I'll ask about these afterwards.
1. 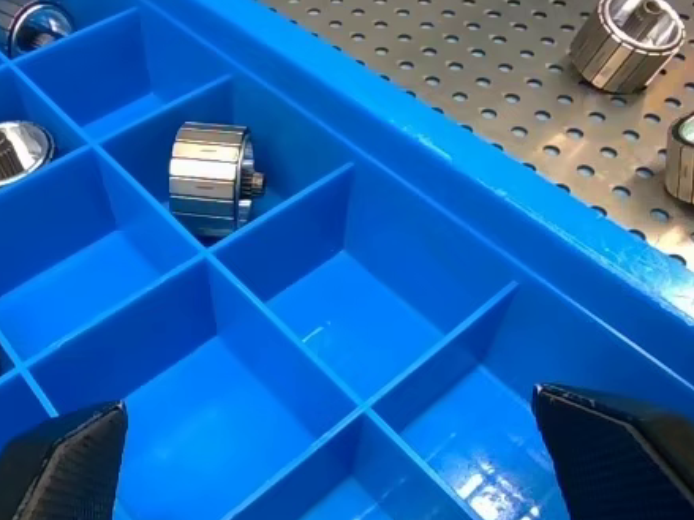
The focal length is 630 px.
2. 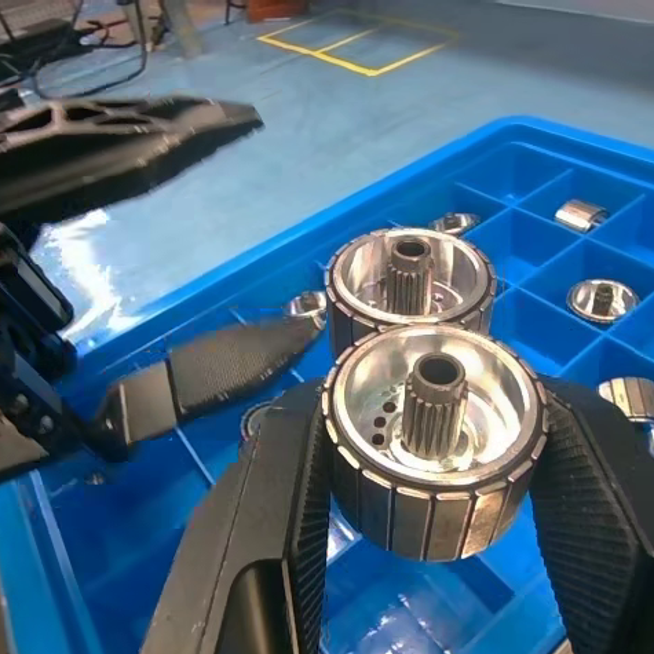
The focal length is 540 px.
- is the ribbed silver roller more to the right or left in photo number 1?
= right
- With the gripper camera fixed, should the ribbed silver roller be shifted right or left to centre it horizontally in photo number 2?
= left
